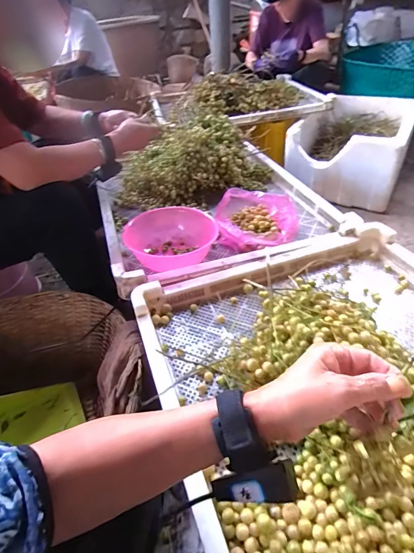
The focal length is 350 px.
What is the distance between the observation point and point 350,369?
318 mm

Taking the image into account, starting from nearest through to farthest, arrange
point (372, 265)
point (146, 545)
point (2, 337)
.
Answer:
point (146, 545)
point (372, 265)
point (2, 337)

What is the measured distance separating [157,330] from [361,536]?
16.31 inches

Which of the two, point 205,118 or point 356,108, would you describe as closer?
point 205,118

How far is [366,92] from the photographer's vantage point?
1.770m

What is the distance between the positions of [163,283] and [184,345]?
0.155 meters

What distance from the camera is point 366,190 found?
1.442 meters

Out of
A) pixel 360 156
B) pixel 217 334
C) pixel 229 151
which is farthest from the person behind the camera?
pixel 360 156

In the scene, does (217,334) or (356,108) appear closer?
(217,334)

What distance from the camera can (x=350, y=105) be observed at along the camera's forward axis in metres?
1.771

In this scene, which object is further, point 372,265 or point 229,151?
point 229,151

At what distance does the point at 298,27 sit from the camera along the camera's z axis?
74.34 inches

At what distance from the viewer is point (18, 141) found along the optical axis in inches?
26.67

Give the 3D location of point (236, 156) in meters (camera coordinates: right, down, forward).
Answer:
(0.091, -0.370, 1.063)

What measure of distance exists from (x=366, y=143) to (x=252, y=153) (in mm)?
464

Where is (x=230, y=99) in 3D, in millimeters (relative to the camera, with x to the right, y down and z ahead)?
(107, -822, 1589)

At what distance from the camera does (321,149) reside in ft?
5.499

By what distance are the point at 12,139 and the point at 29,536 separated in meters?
0.670

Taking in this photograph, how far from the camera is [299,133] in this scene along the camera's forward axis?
1.488 metres

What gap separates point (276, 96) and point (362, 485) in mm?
1545

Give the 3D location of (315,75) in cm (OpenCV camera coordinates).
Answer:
(61.5, -114.8, 196.1)

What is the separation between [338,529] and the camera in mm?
419

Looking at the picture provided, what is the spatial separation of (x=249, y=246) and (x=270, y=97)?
1.017 m
